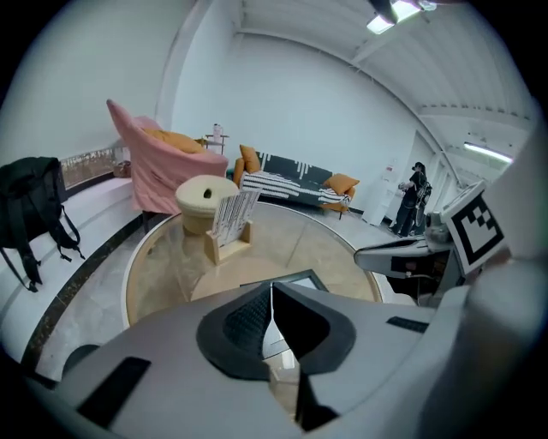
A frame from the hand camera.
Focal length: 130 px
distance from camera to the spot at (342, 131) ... 5.9 ft
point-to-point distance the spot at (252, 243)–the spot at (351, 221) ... 7.3 ft
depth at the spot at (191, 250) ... 0.8 ft
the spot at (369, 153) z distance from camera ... 6.4 ft
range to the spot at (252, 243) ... 1.0 ft
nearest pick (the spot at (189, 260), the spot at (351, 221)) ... The spot at (189, 260)
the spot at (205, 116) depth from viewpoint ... 4.4 ft
